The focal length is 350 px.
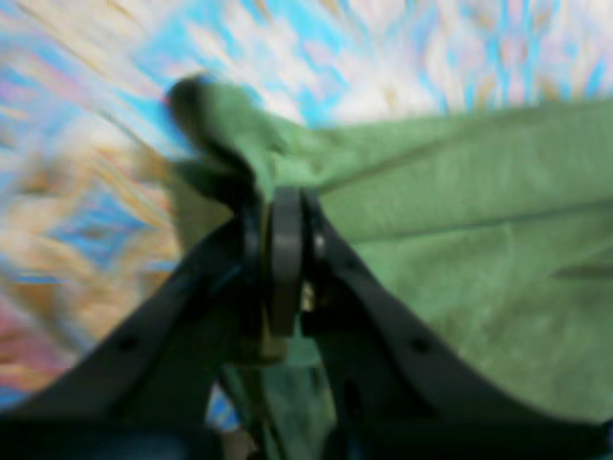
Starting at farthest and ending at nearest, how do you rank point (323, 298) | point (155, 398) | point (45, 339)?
point (45, 339), point (323, 298), point (155, 398)

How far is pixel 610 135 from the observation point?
166 mm

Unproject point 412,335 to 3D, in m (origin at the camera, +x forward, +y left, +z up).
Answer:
(0.068, -0.020, -0.020)

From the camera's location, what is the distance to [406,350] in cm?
6.3

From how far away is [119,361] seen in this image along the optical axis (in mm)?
58

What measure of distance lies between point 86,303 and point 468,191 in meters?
0.165

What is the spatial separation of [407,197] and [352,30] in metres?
0.078

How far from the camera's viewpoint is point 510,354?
14.8cm

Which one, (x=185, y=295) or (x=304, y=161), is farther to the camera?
(x=304, y=161)

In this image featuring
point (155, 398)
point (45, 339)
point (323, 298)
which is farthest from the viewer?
point (45, 339)

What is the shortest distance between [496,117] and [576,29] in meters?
0.055

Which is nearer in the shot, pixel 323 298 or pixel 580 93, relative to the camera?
pixel 323 298

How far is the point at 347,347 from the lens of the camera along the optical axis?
0.264 feet

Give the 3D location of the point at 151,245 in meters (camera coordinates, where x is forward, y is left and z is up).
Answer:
(0.140, 0.065, -0.007)

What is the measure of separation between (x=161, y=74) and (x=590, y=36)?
0.628 feet

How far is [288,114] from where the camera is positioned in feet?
0.489

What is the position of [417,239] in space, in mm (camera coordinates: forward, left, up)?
(146, -45, -4)

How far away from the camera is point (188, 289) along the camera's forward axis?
0.076 metres

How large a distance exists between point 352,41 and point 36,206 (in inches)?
6.00

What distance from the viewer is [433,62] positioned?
0.513 feet

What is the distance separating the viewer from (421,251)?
0.476 ft

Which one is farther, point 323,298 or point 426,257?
point 426,257

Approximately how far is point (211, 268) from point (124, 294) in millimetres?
77
